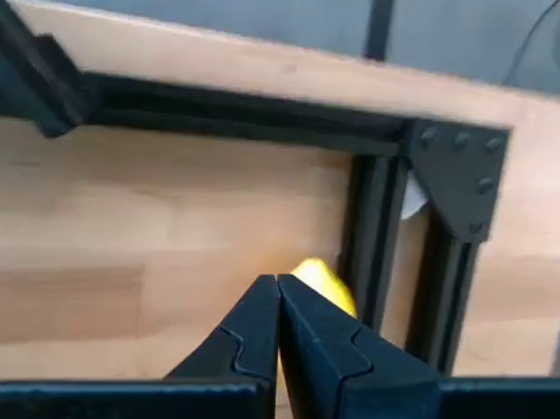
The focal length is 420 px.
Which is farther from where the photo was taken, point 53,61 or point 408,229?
point 408,229

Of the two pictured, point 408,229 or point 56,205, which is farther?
point 408,229

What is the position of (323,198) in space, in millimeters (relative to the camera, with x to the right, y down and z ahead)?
(21, -5, 210)

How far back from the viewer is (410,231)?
23.5cm

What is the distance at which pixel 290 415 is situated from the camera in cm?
22.8

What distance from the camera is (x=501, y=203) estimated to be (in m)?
0.258

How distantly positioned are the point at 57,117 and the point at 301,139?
0.095 m

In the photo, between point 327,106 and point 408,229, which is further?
point 408,229

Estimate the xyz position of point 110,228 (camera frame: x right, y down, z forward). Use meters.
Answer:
(-0.073, 0.008, 0.172)

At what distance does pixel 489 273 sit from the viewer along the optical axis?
10.44 inches

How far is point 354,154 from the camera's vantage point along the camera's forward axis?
21.1 cm

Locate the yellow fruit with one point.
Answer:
(323, 285)

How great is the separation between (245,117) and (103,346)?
0.393 feet

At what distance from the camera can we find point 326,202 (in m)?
0.211

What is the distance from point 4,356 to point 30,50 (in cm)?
12.6

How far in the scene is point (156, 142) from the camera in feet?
0.568

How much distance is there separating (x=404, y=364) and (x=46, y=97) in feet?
0.427

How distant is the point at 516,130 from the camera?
251 mm
